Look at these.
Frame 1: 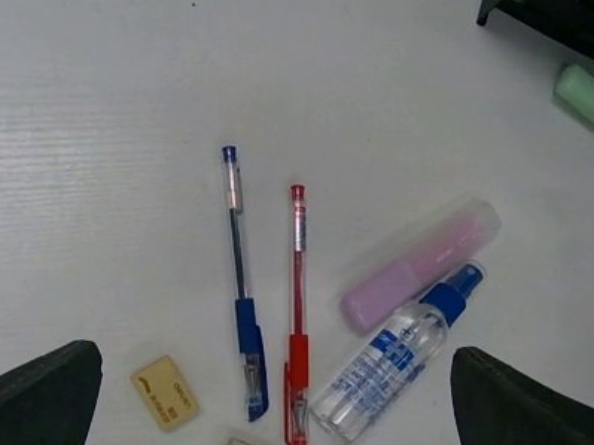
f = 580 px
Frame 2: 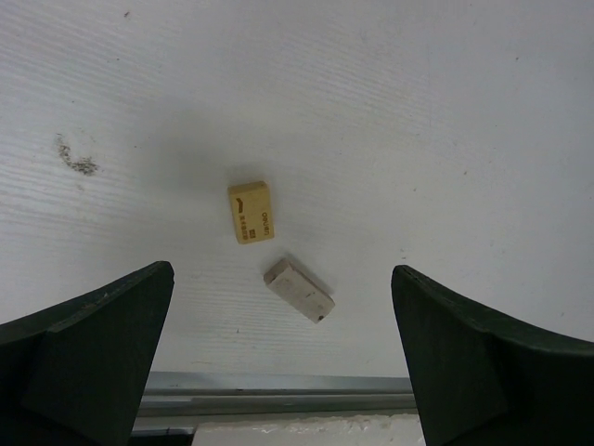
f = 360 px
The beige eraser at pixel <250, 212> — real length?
3.4 cm
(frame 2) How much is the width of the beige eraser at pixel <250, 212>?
2.2 cm
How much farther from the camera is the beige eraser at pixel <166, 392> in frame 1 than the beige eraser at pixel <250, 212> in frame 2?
8.7 cm
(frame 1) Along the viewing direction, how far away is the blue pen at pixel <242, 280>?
31.2 cm
